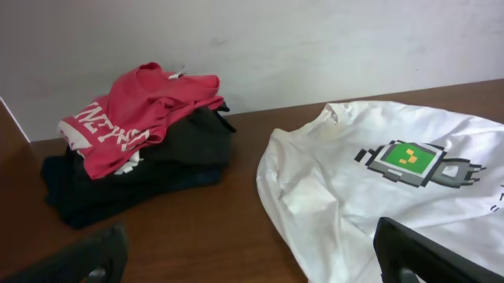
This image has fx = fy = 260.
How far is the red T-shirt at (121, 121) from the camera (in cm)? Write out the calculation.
Actual size ~ 21.2 cm
Endpoints: (76, 149), (196, 75)
Size in the image = sqrt((196 - 76)**2 + (149 - 75)**2) = 141 px
Depth = focal length * actual size / size in the image = 260 * 21.2 / 141 = 39.1 cm
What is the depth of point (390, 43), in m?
0.570
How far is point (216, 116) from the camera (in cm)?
42.5
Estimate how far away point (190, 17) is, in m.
0.529
